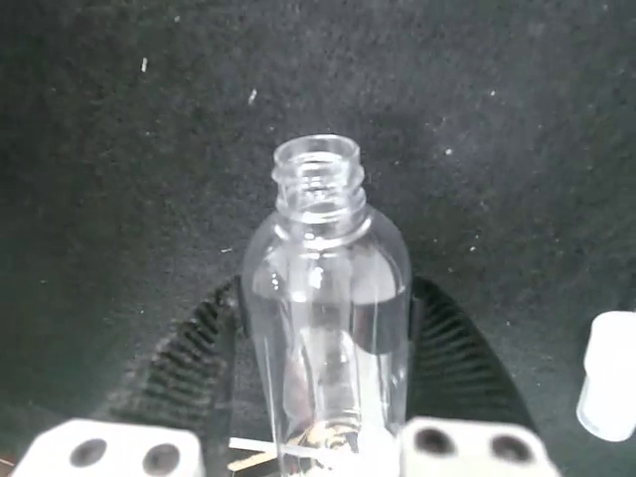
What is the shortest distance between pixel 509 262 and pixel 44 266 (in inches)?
5.84

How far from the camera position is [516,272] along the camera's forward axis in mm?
141

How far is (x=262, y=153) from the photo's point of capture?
0.416 ft

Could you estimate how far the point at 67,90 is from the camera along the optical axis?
0.121 m

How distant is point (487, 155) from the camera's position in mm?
125

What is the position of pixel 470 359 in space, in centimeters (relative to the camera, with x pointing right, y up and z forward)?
(3.4, -2.7, 9.7)

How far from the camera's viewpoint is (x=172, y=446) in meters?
0.078

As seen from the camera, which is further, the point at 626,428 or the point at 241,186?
the point at 626,428

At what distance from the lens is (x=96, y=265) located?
14.6 centimetres

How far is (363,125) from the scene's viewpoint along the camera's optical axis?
4.80 inches

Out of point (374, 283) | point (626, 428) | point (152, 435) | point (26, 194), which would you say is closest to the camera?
point (152, 435)

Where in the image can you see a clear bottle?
(324, 268)

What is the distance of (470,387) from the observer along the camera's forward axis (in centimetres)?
8.9

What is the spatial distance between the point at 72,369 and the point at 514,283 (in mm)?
158

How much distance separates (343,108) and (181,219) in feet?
0.192

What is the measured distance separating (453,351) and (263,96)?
7.9cm

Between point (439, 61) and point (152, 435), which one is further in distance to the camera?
point (439, 61)

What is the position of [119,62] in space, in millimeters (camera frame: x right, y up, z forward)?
(-50, 44, 117)
